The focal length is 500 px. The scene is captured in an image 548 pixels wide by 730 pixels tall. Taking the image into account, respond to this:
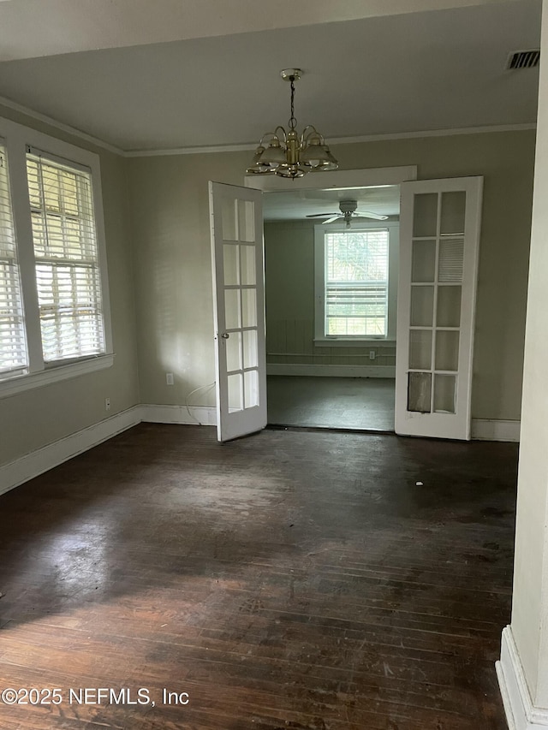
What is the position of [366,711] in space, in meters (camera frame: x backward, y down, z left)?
(-1.64, 1.13, -0.30)

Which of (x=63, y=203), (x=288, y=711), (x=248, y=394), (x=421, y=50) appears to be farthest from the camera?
(x=248, y=394)

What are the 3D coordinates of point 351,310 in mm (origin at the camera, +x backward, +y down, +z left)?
(-7629, -832, -1177)

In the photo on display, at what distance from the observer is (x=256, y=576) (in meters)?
2.40

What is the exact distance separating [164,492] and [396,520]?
5.00 ft

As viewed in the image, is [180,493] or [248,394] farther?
[248,394]

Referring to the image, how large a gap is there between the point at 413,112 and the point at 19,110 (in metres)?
2.80

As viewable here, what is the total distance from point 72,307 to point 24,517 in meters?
1.72

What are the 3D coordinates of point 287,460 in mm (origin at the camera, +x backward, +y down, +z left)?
(-3955, 755, -104)

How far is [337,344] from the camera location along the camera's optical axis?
7.72 metres

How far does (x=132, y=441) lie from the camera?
14.8ft

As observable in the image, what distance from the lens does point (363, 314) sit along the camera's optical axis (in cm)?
760

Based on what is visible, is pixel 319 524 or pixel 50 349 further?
pixel 50 349

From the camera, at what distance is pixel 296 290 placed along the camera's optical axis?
7.77 metres

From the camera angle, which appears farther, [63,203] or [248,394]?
[248,394]

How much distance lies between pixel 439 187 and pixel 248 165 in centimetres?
167

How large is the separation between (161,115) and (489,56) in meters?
2.24

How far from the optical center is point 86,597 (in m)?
2.26

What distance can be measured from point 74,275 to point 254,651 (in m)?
3.22

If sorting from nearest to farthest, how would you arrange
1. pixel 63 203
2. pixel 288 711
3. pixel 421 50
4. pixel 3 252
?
pixel 288 711
pixel 421 50
pixel 3 252
pixel 63 203

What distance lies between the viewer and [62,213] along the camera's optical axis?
154 inches

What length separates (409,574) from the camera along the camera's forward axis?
7.87 ft

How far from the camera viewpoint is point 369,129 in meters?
4.11
